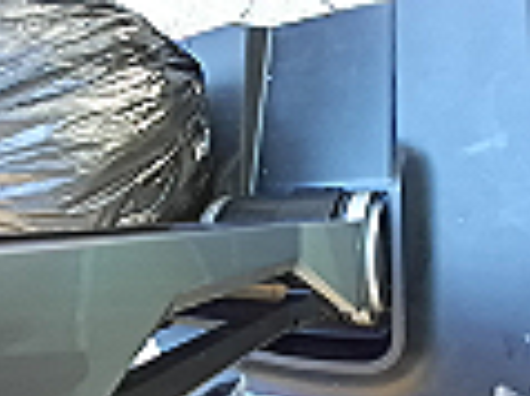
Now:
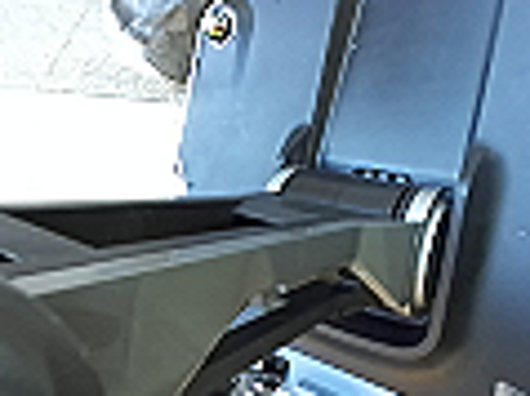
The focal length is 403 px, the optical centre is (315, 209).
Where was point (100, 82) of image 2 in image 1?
hidden
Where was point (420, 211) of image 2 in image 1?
[358, 210]
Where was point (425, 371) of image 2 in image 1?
[393, 382]
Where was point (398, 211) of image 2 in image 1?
[336, 215]
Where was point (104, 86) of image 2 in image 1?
hidden
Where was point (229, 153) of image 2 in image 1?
hidden
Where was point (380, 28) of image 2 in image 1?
[292, 59]
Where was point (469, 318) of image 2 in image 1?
[427, 315]
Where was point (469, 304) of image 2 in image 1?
[425, 301]
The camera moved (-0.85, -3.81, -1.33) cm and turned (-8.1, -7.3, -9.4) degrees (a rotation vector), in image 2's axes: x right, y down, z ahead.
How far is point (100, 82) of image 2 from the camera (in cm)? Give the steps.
In image 1: hidden, so can't triangulate
Estimated depth ≈ 109.7 cm
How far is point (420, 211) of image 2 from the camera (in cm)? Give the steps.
In image 1: (358, 210)
Lens distortion: small
Corrected for the turn = (358, 210) rotated by (8.1, 7.3, 9.4) degrees = (415, 164)
Disparity in y = 164 - 211 = -47 px
Pixels from centre = 164 - 209 = -45 px
Depth = (focal length * move down - pixels from centre * move ahead) / disparity = (403 * (-3.81) - (-45) * (-1.33)) / (-47) = (-1535.43 - 59.85) / (-47) = -1595.28 / (-47) = 33.9 cm
